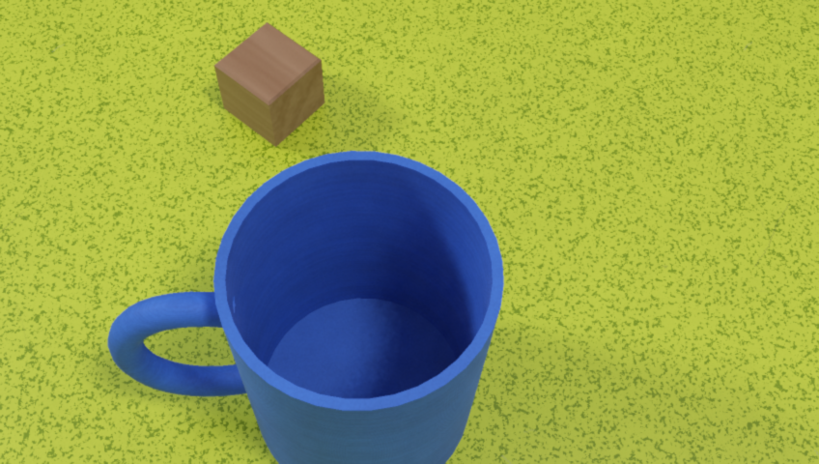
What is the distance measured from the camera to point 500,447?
1.041 ft

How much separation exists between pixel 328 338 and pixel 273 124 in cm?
9.0

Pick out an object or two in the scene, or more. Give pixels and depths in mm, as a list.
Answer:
- mug (341, 312): 336 mm

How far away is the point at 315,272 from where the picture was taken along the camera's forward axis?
1.018ft

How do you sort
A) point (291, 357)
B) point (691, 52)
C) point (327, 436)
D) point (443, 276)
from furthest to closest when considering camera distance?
point (691, 52) > point (291, 357) > point (443, 276) > point (327, 436)

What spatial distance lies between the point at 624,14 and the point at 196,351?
0.242m

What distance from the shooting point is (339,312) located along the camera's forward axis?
336 mm

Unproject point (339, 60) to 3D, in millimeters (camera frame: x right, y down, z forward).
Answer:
(-31, -75, 398)

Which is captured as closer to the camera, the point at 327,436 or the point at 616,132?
the point at 327,436

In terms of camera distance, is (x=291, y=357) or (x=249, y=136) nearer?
(x=291, y=357)

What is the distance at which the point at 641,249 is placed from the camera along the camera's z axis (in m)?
0.357

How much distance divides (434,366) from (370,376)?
0.076 ft

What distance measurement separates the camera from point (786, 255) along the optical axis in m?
0.358

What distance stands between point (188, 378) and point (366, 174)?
0.299ft

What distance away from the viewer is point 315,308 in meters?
0.334

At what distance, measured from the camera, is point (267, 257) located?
277 mm

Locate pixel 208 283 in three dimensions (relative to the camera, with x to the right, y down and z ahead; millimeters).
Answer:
(-76, 19, 344)

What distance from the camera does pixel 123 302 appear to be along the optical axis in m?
0.339
